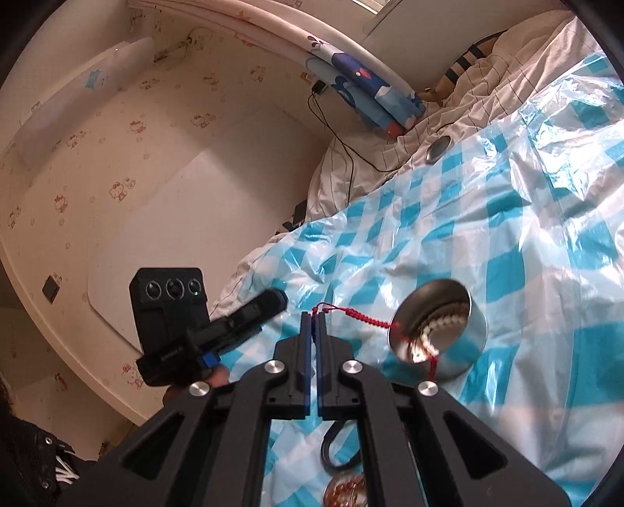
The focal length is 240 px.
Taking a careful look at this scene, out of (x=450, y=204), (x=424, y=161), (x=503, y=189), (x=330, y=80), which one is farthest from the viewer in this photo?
(x=330, y=80)

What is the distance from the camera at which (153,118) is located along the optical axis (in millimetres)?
853

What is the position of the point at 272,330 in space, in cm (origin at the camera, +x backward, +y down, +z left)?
(-53.5, 15.8, 9.4)

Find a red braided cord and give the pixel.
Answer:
(363, 317)

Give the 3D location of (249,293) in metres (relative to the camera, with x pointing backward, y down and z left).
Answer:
(-0.643, 0.088, 0.177)

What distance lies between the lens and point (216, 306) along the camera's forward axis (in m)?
0.646

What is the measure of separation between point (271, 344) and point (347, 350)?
0.456 meters

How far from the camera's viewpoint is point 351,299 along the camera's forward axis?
393mm

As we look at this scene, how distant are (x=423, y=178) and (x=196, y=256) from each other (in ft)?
2.688

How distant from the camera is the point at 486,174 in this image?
0.309m

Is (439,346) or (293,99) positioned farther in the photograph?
(293,99)

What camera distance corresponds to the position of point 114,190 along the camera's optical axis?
730mm

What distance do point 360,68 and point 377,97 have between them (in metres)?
0.132

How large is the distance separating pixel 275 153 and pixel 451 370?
117.3cm

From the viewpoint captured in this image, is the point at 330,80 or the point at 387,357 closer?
the point at 387,357

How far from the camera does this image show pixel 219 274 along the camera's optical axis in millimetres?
883

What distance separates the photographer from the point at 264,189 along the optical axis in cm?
104.1

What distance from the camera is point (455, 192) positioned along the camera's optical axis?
14.31 inches

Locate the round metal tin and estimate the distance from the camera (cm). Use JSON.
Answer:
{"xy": [440, 330], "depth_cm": 23.4}
